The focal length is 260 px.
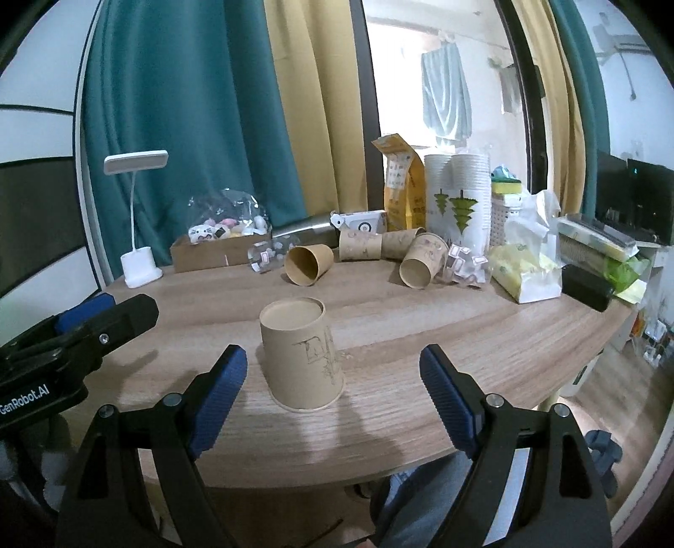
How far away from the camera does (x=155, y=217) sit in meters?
0.594

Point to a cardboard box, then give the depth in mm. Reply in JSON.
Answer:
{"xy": [215, 253], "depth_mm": 569}

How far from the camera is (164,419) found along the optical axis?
2.40 inches

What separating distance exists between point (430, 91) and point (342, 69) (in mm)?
1298

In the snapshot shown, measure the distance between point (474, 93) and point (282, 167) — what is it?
147.3cm

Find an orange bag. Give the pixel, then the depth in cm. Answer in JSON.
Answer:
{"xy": [402, 190], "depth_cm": 51.8}

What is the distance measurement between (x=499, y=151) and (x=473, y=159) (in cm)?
142.5

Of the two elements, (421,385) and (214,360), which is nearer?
(421,385)

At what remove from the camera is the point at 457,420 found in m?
0.072

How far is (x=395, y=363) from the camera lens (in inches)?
9.87

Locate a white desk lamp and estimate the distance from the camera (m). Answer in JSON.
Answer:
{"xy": [139, 261], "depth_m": 0.518}

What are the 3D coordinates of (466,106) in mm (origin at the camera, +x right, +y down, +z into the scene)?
(808, -1032, 1168)

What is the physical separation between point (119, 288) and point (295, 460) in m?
0.635

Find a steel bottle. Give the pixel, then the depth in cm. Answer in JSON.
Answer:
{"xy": [303, 230], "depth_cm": 60.1}

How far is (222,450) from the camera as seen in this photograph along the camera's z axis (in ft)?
0.531

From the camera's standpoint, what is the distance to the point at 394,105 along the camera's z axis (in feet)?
4.653

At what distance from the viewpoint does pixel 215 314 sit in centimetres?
37.6

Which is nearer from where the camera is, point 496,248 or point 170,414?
point 170,414

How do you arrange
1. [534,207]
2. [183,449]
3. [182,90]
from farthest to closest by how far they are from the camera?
[182,90]
[534,207]
[183,449]

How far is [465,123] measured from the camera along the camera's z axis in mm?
1224

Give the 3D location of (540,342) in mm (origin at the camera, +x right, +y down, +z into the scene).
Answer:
(248, 78, 229)
